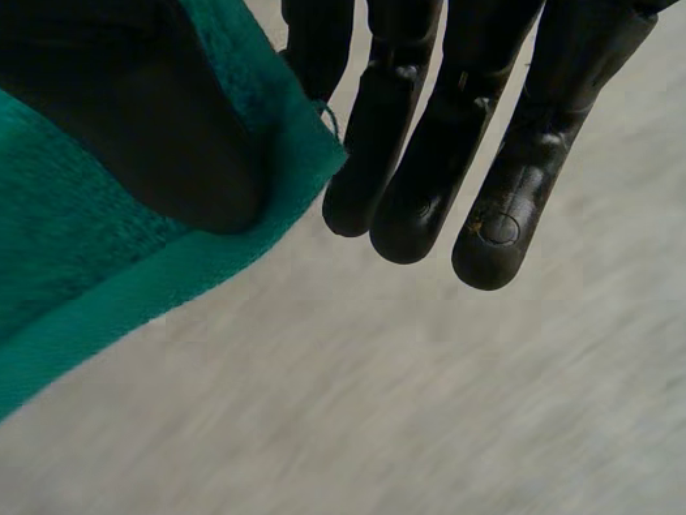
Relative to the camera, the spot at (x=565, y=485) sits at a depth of 59.3 cm.
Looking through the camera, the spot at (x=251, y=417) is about 53.7 cm away.
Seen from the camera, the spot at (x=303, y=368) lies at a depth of 54.9 cm.
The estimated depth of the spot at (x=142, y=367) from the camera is 52.3 cm.
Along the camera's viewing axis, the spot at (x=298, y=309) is 55.1 cm out.
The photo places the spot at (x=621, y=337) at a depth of 61.4 cm.
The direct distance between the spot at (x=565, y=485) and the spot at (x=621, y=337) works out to 18.7 cm.
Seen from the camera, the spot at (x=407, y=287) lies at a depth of 57.4 cm.
